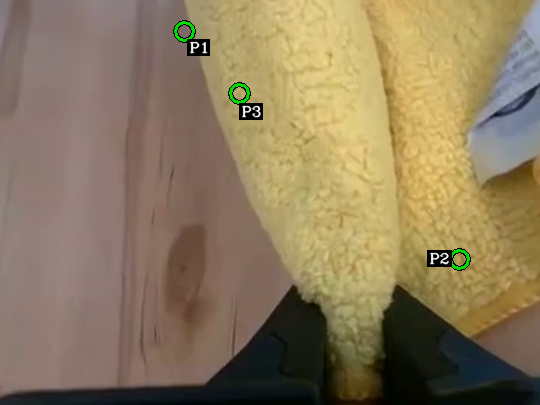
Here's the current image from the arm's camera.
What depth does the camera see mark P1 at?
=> 6.4 inches
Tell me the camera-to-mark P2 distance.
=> 3.9 inches
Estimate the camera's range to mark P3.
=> 4.3 inches
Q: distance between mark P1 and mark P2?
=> 4.7 inches
